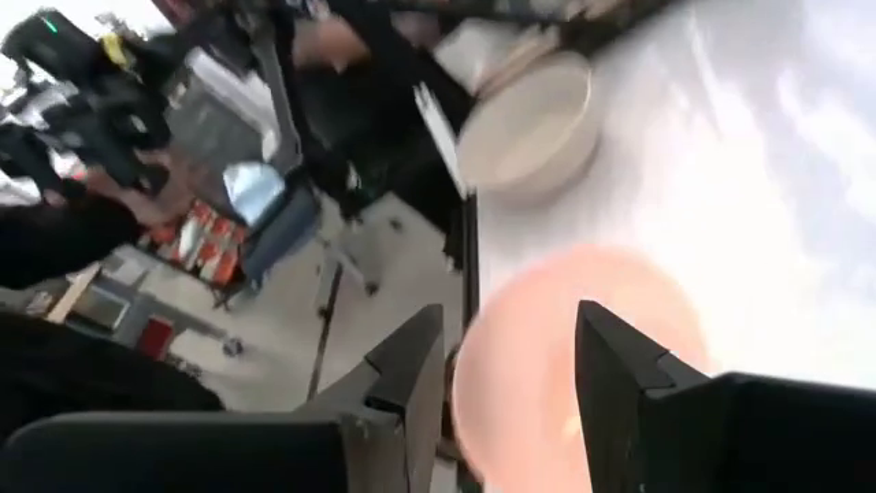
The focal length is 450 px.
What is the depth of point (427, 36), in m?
0.595
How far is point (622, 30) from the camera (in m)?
0.529
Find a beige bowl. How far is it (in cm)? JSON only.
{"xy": [530, 130], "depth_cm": 54.5}
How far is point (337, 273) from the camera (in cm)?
226.6
